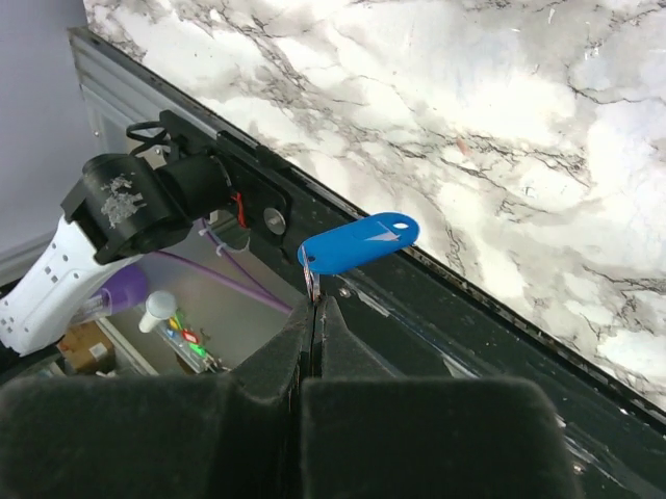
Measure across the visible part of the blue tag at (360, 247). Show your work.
Real size ≈ 1.6 cm
Edge pixels: (351, 222), (366, 262)
Apparent size = √((366 - 351)² + (262 - 222)²) = 43 px
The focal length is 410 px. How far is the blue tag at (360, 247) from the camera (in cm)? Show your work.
Depth = focal length × real size / apparent size = 410 × 1.6 / 43 = 15.3 cm
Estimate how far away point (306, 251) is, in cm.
14.2
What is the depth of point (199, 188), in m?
0.399
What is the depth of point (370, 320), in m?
0.402
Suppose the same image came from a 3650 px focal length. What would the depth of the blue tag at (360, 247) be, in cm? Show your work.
Depth = focal length × real size / apparent size = 3650 × 1.6 / 43 = 135.8 cm
